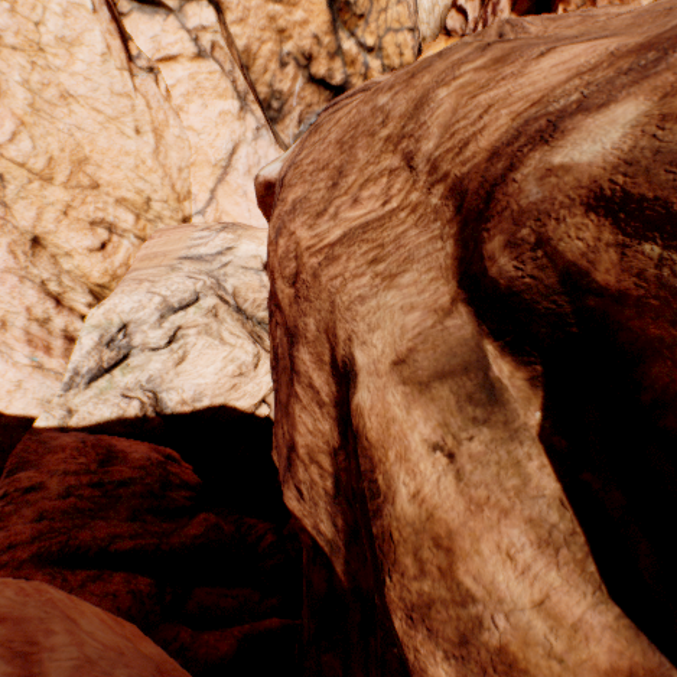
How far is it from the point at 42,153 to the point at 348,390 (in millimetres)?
17171

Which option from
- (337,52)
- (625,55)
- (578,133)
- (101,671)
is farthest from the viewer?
(337,52)

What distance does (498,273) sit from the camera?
368 cm

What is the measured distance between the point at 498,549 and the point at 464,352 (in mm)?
1616

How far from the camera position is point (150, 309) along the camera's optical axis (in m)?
15.7

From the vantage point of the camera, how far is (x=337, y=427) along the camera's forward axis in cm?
597

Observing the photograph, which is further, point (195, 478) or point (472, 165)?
point (195, 478)

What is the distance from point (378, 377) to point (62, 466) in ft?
33.3

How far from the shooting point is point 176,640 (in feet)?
32.2

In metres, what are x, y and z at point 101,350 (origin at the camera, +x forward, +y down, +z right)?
(15.02, 0.27, -7.19)

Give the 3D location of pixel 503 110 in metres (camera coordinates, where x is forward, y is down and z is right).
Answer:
(4.49, -2.39, 1.72)

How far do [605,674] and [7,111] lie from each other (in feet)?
67.7

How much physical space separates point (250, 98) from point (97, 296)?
38.0ft

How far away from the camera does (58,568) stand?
10.0m

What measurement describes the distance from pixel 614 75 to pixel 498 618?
15.4ft

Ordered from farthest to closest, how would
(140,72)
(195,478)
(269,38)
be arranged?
(269,38)
(140,72)
(195,478)

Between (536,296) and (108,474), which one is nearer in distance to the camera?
(536,296)

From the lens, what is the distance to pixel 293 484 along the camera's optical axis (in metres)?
7.38

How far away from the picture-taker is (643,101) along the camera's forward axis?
343 cm

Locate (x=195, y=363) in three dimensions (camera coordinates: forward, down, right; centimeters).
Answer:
(1662, 76, -485)

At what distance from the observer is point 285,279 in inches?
262

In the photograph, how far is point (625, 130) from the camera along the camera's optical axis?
321 centimetres

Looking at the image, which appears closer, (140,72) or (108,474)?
(108,474)
